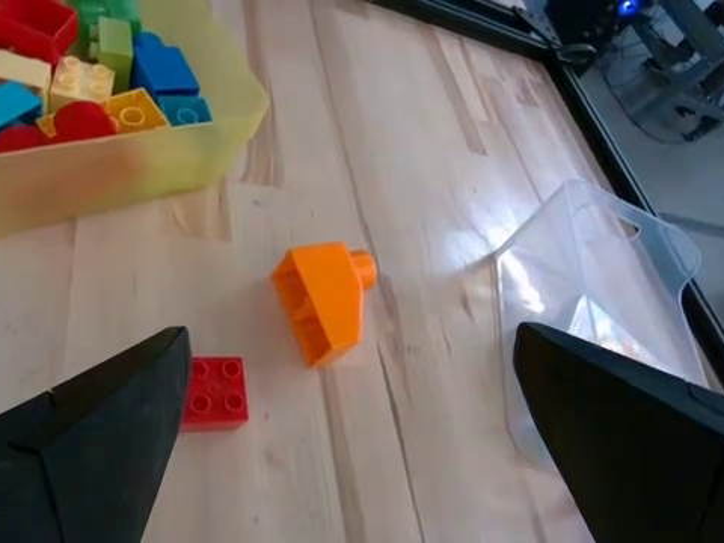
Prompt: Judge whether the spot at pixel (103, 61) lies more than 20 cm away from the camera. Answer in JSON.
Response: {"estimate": true}

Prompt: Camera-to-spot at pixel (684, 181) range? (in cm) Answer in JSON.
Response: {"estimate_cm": 318.6}

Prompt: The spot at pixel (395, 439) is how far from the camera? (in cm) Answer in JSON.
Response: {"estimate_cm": 28.4}

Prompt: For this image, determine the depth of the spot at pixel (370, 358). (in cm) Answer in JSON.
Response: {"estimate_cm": 30.4}

